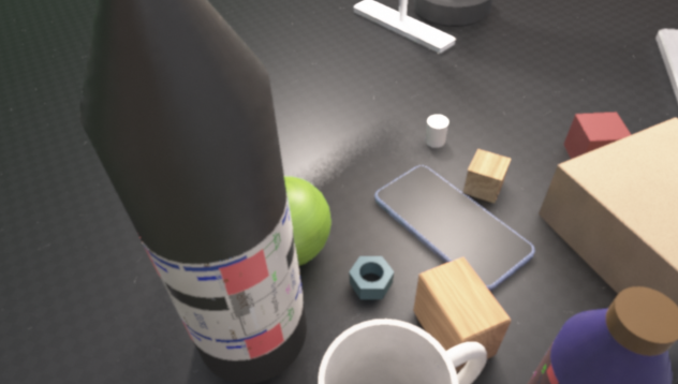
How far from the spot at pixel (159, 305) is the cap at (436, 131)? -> 0.317 meters.
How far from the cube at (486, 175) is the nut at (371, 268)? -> 0.140 meters.
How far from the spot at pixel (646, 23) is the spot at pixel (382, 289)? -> 0.573 meters.
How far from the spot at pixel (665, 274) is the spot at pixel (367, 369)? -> 0.225 meters.
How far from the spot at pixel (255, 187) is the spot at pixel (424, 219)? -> 0.256 meters.
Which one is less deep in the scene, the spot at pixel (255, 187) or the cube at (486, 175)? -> The spot at pixel (255, 187).
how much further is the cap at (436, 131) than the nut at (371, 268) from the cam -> 0.096 meters.
